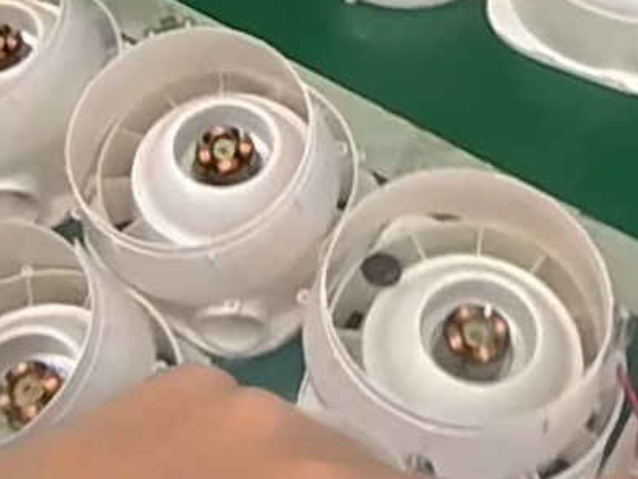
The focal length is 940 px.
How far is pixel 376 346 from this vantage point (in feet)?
1.352

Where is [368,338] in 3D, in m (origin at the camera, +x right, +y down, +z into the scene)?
(0.021, 0.043, 0.418)

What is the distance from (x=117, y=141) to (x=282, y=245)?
11.5 centimetres

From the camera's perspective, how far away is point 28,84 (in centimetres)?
44.2

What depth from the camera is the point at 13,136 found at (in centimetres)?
44.7

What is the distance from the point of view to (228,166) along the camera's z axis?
1.461 feet

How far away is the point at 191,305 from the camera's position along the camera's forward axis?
0.441 m

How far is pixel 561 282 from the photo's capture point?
44.4 cm

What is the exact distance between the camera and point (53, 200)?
1.632 feet

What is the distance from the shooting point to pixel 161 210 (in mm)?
448

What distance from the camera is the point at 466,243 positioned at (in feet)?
1.483

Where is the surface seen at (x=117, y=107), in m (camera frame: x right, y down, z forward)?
(-0.102, -0.066, 0.466)

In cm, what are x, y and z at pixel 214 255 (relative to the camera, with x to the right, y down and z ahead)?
(-4.5, 0.6, 40.2)

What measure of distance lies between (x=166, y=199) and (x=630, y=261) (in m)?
0.240

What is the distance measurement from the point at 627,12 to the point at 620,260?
0.145 m

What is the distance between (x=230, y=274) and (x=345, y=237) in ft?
0.180

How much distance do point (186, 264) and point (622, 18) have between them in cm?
29.6
